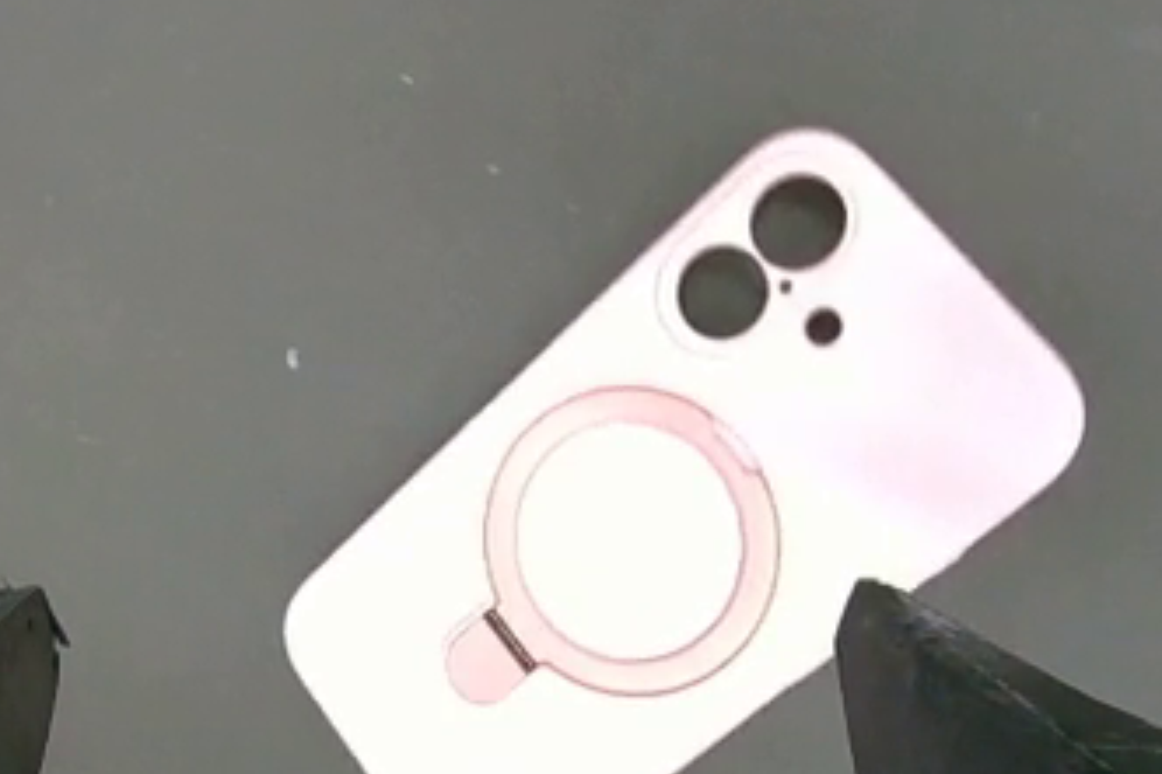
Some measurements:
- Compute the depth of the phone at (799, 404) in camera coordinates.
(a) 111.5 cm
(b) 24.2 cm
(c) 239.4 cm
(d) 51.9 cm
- b
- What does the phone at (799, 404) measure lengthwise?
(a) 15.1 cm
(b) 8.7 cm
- a
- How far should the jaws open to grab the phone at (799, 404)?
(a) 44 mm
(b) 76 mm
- b
